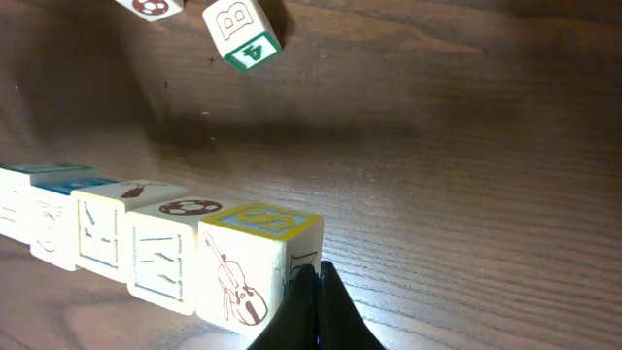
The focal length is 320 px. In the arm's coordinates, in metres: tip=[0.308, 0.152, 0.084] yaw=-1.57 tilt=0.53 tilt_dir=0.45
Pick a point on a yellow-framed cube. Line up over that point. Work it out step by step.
Yellow-framed cube: at (247, 262)
Going straight down, the gripper lands at: (348, 239)
Offset right in the image ≈ -0.013 m
Offset up in the image ≈ 0.010 m, after correcting for the viewing angle (in raw pixels, the point is below the landing spot)
Image right, in the arm's axes = (cos(yaw), sin(yaw)) = (cos(-1.57), sin(-1.57)) = (0.001, -1.000)
Image up, in the arm's axes = (-sin(yaw), cos(yaw)) = (1.000, 0.001)
Move = offset right × image right + offset up × image up = -0.013 × (0.001, -1.000) + 0.010 × (1.000, 0.001) = (0.010, 0.013) m
New position = tip + move = (0.308, 0.152) + (0.010, 0.013) = (0.318, 0.165) m
Distance to move = √(0.010² + 0.013²) = 0.016 m
Lined up to begin with (within 0.02 m)? 0.016 < 0.02, so yes
